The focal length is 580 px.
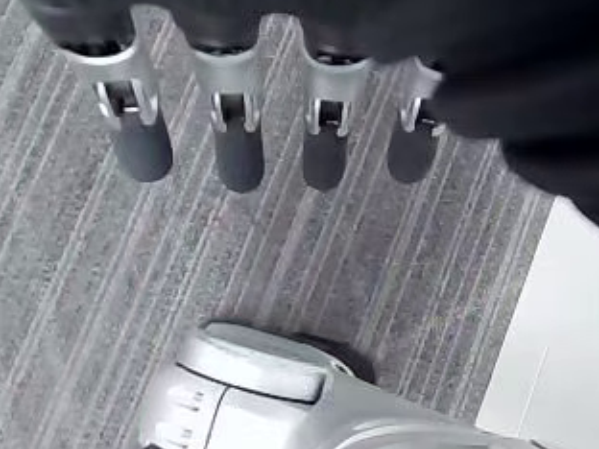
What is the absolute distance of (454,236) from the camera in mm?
657

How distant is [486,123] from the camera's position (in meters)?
0.07

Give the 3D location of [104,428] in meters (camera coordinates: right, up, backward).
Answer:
(-0.187, -0.200, -0.597)

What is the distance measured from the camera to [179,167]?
2.043 ft

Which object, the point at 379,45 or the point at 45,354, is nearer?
the point at 379,45

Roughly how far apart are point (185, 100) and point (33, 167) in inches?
6.20

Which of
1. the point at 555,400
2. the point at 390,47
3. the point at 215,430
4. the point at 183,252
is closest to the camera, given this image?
the point at 390,47

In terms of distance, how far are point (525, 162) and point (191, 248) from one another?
565mm

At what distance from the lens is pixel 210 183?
62.5cm

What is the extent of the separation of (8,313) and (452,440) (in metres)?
0.53

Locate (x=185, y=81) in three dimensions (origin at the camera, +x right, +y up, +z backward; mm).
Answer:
(-115, 148, -631)

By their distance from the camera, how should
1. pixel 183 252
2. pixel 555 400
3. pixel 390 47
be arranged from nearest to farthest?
1. pixel 390 47
2. pixel 555 400
3. pixel 183 252

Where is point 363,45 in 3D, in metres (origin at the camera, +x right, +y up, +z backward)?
(0.009, 0.024, -0.076)

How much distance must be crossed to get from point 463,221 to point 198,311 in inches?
12.27

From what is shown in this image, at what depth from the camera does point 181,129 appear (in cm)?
62.6

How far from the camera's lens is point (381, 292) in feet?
2.09

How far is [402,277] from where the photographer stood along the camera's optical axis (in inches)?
25.32

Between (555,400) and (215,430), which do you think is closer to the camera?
(215,430)

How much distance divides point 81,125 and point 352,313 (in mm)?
334

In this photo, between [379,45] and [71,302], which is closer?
[379,45]

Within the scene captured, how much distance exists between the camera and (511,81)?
0.06 metres

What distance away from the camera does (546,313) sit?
0.59 meters

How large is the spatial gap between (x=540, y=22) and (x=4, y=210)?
0.62m
